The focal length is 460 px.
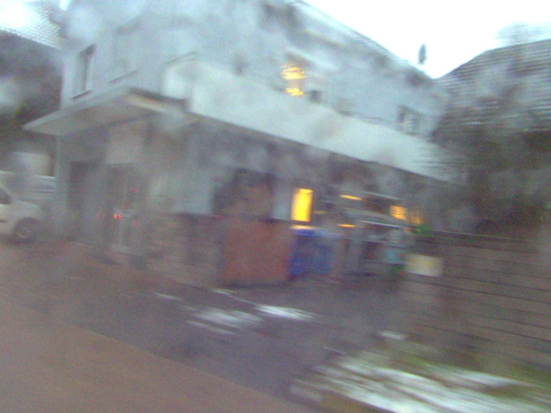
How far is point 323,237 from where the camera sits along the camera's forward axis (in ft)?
38.1

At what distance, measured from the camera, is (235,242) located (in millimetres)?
9260

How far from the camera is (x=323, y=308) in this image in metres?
8.11

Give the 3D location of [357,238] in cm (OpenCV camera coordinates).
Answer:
(229, 87, 1268)

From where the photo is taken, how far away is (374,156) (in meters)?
12.5

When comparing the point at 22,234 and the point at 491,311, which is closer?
the point at 491,311

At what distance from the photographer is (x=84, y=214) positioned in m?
13.8

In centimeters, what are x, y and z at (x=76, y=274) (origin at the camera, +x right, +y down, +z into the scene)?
(-373, 123, 854)

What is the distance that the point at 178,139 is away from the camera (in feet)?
34.0

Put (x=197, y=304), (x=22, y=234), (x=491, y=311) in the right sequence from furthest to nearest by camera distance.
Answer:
(x=22, y=234) → (x=197, y=304) → (x=491, y=311)

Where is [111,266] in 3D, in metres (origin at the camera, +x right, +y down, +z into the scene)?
(-3.55, 1.25, 9.84)

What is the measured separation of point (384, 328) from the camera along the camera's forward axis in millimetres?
7096

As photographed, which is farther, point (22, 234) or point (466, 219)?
point (22, 234)

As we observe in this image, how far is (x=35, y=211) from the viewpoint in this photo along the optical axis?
40.7 feet

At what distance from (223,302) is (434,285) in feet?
11.3

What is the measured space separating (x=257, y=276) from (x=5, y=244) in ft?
22.5

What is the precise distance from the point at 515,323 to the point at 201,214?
571cm

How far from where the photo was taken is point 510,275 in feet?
17.4

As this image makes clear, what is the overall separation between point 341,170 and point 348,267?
273 centimetres

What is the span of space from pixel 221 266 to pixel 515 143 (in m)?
5.66

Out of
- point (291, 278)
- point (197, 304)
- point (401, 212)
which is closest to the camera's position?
point (197, 304)

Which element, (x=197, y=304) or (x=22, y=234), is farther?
(x=22, y=234)

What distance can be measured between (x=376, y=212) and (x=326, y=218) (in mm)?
1825
